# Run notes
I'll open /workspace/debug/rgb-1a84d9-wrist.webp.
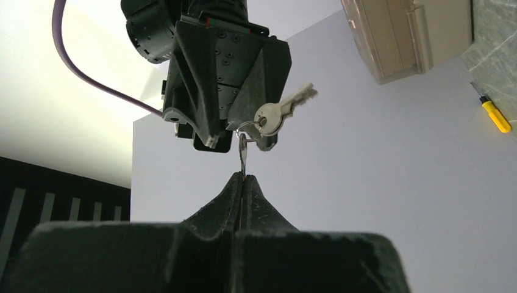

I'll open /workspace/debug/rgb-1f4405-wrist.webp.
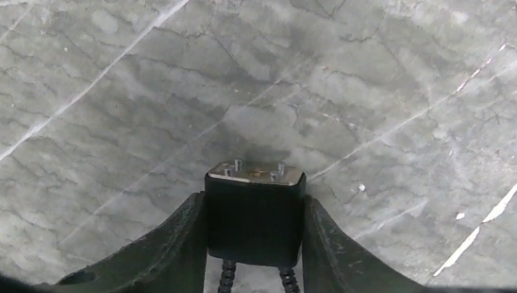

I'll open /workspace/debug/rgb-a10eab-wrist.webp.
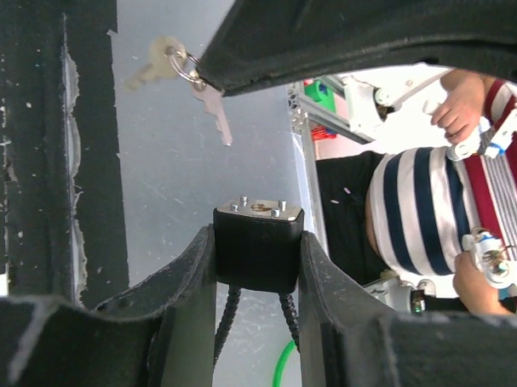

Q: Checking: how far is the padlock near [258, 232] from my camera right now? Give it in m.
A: 0.133 metres
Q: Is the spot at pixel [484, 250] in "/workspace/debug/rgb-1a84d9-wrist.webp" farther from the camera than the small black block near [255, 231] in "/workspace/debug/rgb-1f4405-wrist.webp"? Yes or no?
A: yes
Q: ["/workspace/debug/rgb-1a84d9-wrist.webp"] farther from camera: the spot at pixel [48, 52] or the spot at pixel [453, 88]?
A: the spot at pixel [48, 52]
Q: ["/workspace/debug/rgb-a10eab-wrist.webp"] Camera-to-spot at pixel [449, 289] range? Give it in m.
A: 0.923 metres
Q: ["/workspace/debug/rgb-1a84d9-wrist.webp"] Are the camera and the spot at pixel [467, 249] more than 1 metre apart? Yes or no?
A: no
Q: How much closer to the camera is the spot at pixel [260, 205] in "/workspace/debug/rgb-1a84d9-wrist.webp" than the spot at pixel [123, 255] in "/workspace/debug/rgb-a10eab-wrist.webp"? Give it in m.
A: 0.290 metres
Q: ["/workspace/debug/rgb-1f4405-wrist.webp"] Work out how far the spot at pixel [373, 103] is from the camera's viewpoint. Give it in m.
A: 0.138 metres
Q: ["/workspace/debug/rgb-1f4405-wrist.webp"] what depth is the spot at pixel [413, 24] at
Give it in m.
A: 0.129 metres
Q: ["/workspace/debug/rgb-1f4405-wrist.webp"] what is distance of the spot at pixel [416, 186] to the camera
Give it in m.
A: 0.142 metres
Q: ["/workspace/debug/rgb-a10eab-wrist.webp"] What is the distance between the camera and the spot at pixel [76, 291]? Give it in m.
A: 0.343 metres
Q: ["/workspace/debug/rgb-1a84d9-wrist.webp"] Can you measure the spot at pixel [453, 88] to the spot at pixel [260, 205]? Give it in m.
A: 0.781 metres
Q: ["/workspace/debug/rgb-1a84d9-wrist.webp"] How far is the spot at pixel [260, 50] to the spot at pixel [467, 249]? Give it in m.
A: 0.674 metres
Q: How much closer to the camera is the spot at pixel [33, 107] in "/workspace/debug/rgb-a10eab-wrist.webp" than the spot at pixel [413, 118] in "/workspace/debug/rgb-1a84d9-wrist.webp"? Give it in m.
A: 0.346 metres
